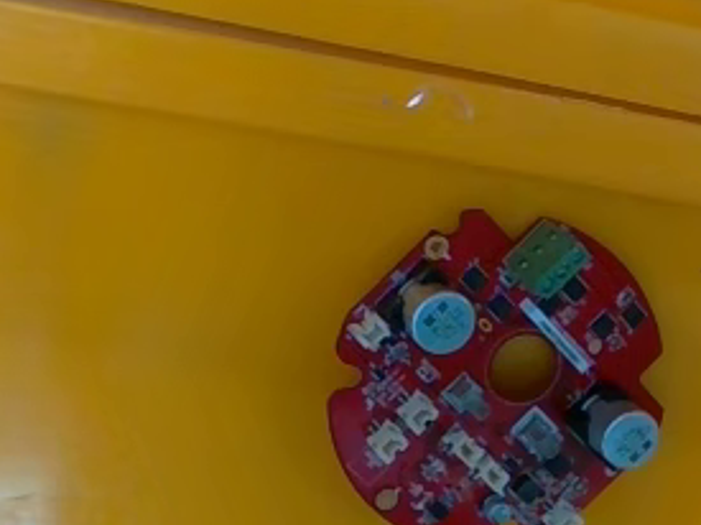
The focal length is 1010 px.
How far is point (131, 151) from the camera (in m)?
0.246
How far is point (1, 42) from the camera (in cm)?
17.2
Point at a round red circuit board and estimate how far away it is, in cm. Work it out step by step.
Position in the image: (424, 426)
Opposite edges: (375, 507), (620, 262)
Apparent size = sqrt((620 - 375)^2 + (507 - 262)^2) = 346 px
Real size ≈ 9.1 cm
Depth = focal length * real size / apparent size = 1010 * 9.1 / 346 = 26.6 cm
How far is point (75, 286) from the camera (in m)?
0.258
